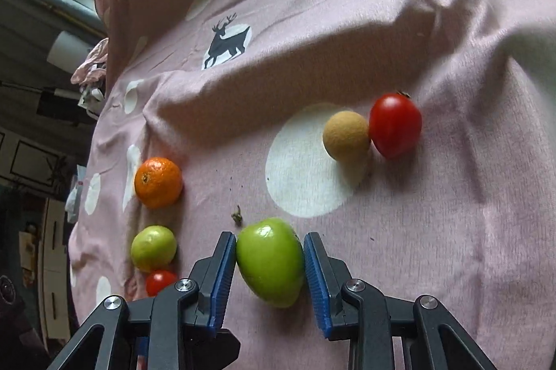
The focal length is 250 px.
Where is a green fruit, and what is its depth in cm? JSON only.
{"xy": [269, 257], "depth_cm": 10.3}
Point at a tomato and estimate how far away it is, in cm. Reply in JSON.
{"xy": [395, 118], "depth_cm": 9.8}
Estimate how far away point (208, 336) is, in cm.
6.4
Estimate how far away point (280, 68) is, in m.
0.14
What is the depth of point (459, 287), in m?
0.07
